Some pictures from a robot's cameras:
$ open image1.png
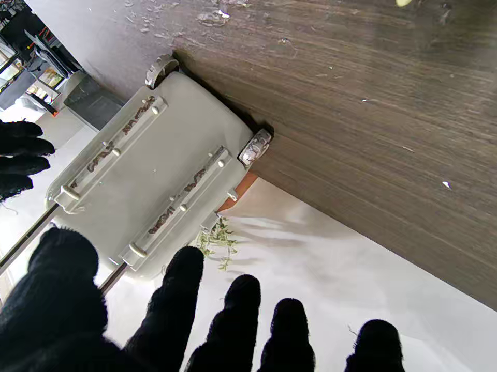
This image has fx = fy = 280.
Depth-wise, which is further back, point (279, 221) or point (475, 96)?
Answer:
point (279, 221)
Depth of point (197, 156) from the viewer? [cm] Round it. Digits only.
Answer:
34
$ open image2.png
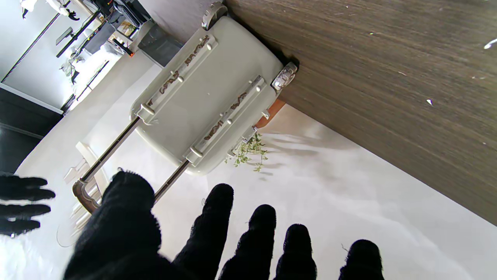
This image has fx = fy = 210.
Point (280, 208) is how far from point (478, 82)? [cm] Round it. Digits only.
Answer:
34
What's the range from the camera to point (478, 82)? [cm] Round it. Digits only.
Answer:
18
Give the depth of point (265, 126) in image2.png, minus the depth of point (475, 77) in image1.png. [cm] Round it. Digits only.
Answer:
35
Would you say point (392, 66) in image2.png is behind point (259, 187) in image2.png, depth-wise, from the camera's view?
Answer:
no
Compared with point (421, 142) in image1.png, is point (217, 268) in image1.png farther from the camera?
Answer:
yes
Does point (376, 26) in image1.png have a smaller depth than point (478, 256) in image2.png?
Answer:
yes
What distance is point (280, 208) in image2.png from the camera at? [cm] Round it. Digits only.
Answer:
44
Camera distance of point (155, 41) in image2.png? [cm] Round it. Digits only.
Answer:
91
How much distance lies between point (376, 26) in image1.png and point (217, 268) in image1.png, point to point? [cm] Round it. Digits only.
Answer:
40
